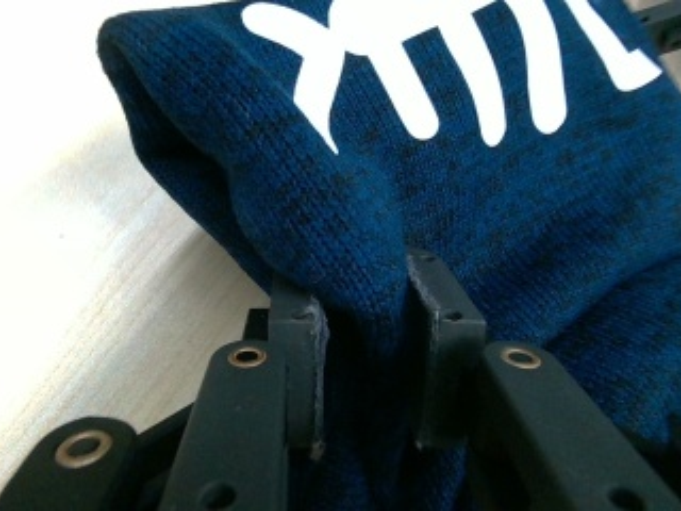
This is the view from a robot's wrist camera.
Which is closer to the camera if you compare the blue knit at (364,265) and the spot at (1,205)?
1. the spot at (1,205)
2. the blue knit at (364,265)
2
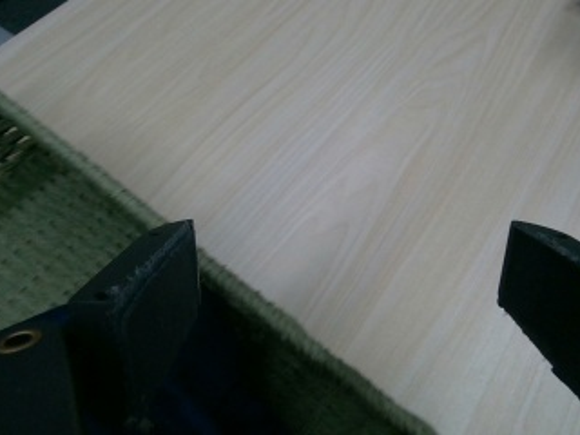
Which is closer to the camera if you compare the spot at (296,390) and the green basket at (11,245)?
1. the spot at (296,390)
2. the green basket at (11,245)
1
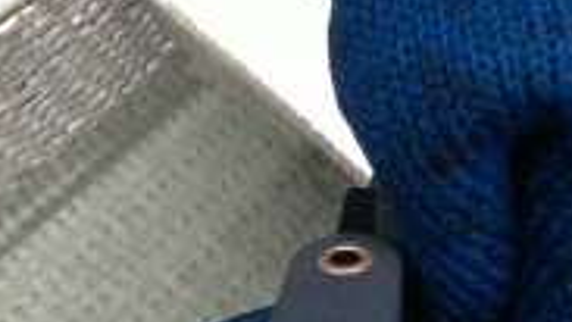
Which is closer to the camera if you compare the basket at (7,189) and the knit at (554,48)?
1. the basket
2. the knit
2
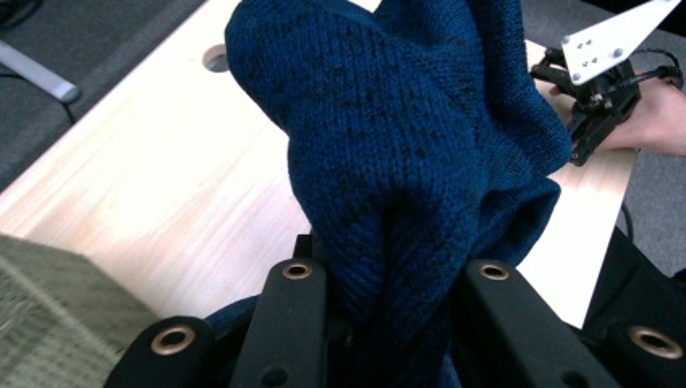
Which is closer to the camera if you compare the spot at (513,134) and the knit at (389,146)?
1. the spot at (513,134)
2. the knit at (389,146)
2
